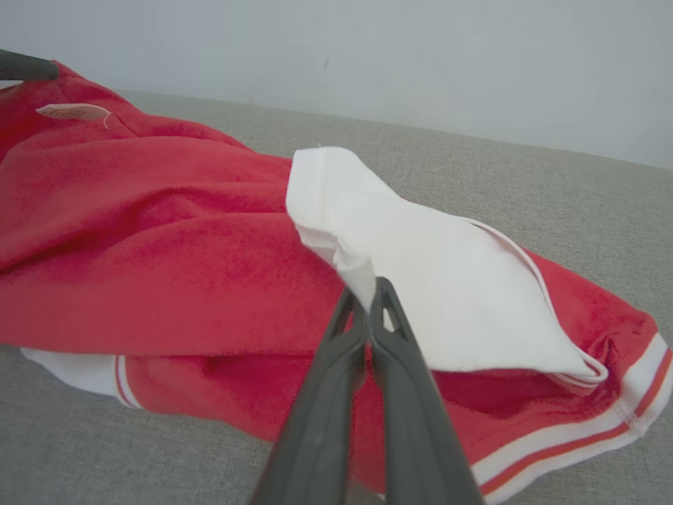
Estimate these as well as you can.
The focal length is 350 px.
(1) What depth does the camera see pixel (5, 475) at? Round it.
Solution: approx. 0.14 m
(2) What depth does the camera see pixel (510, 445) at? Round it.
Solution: approx. 0.12 m
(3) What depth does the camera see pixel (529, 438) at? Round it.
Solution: approx. 0.12 m
